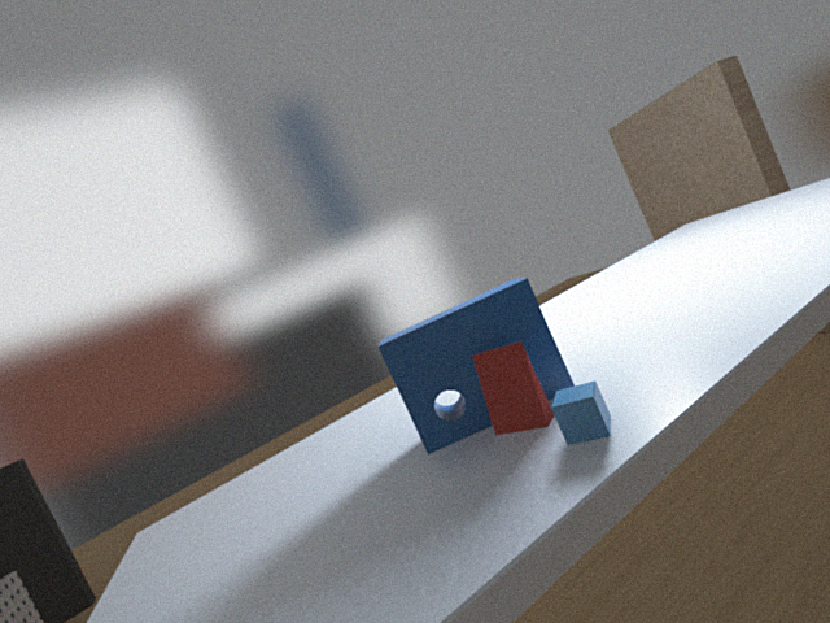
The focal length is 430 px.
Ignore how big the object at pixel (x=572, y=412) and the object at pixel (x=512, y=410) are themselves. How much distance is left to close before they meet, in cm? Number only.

2.4

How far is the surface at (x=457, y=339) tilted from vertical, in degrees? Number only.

0

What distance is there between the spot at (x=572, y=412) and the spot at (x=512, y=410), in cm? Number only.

8.6

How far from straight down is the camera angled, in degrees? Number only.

87

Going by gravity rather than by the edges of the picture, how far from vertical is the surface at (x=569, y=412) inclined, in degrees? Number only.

1

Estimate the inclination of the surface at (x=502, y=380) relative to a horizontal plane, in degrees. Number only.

75

